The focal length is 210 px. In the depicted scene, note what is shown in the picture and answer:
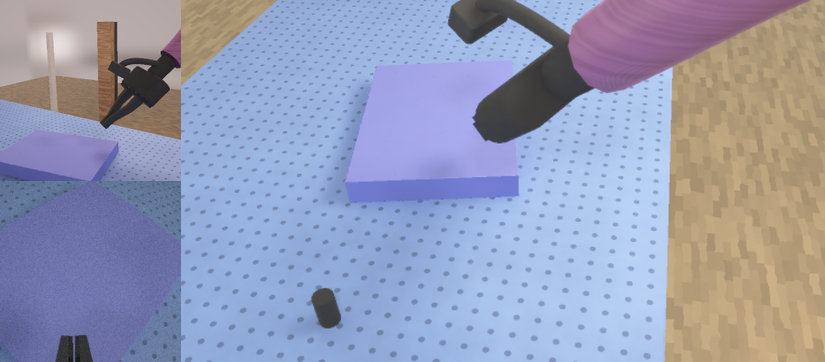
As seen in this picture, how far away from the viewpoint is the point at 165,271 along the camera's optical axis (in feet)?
0.77

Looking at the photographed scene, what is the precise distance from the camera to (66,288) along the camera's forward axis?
19.3 cm

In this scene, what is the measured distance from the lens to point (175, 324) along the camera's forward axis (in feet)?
0.77

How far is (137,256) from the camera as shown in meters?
0.23

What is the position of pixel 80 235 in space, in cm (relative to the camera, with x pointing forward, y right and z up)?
(23.2, -1.1, 4.0)

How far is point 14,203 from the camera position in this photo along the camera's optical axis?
11.09 inches

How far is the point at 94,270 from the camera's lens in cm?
21.1

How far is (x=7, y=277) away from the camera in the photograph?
0.607ft

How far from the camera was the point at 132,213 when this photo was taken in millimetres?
275

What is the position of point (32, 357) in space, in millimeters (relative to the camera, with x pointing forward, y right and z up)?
(152, -45, -68)

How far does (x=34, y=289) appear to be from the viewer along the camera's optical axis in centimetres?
18.5
